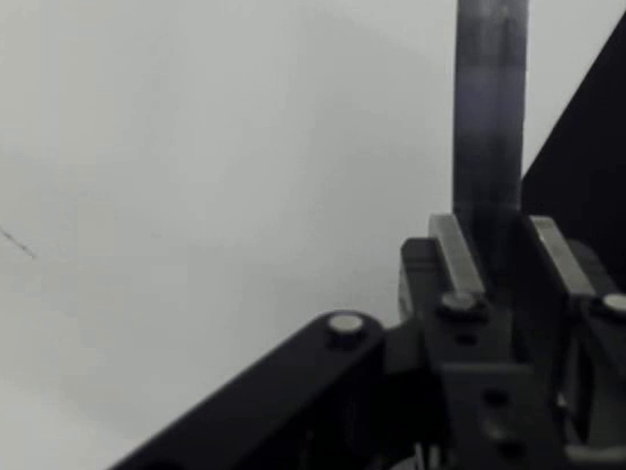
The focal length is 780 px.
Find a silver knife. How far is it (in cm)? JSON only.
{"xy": [491, 47], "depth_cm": 16.3}
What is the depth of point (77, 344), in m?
0.325
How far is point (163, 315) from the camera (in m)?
0.316
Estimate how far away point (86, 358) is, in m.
0.328
